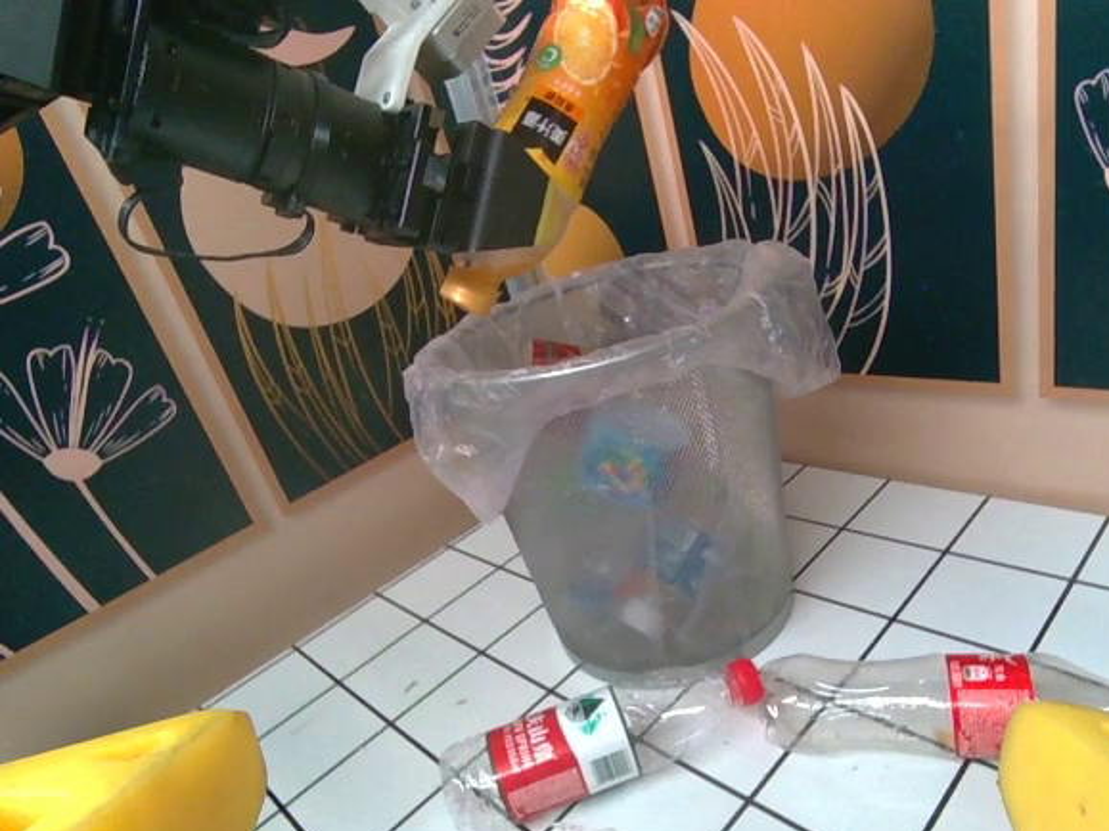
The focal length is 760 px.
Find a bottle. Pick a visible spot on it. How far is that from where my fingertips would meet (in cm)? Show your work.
Where the fingertips would meet: pixel (629, 746), depth ~ 9.3 cm
Bottle: pixel (546, 761), depth ~ 48.4 cm
Forward = object depth - fingertip depth = 48.4 - 9.3 = 39.1 cm
Right of the fingertips ~ -4.4 cm
Down from the fingertips ~ 15.4 cm
Straight-line distance = sqrt(forward**2 + right**2 + down**2) = sqrt(39.1**2 + (-4.4)**2 + 15.4**2) = 42.3 cm
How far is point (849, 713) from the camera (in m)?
0.502
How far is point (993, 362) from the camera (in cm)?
66.1
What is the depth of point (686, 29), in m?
0.706
